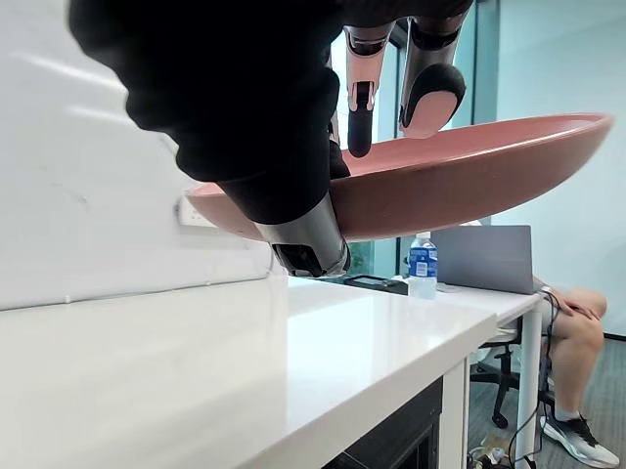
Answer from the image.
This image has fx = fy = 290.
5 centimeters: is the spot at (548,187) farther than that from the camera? yes
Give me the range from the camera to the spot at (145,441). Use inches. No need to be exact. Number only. 5
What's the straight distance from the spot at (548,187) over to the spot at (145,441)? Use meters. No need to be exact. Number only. 0.16
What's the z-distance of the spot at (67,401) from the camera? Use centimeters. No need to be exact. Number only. 14
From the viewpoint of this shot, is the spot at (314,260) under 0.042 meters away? no
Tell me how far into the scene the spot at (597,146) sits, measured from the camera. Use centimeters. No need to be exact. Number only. 8
